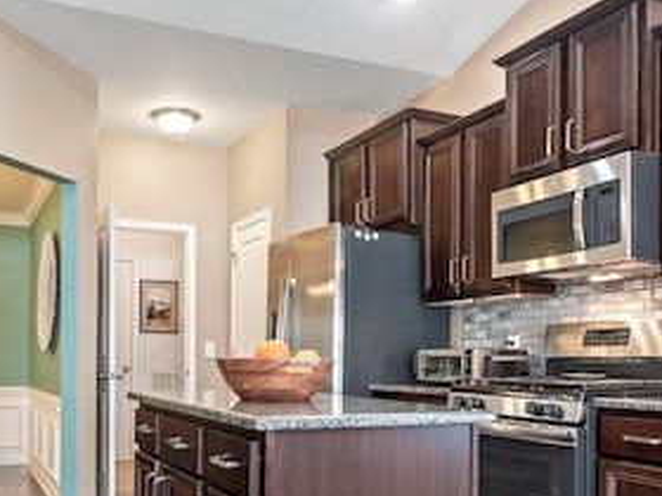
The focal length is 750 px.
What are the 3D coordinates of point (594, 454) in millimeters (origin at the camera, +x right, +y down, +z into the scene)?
(1005, 797, 2864)

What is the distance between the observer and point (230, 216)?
6485mm

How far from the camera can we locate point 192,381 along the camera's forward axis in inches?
243

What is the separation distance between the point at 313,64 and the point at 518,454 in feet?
8.76

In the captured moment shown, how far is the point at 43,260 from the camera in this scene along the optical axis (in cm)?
568

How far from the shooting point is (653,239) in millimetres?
3129

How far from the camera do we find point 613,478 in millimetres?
2774

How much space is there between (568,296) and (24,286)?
5.38 m

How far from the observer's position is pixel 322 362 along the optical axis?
7.94 ft

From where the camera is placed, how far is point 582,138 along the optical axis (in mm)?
3439

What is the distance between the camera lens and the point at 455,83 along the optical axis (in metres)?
5.02

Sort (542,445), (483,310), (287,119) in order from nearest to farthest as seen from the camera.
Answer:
(542,445)
(483,310)
(287,119)

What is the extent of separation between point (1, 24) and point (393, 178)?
2.37m

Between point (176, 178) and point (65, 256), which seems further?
point (176, 178)

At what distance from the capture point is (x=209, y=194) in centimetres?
649

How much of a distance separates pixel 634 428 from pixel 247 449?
1582 mm

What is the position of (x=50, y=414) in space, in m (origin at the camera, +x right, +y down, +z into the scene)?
(-2.05, 1.21, 5.26)

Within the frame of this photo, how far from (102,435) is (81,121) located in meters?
2.01

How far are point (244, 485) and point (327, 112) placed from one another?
419cm

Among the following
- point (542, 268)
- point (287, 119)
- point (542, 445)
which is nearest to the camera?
point (542, 445)

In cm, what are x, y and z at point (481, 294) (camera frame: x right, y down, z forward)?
(81, 26, 416)

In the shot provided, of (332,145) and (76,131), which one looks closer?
(76,131)

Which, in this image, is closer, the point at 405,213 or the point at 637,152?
the point at 637,152
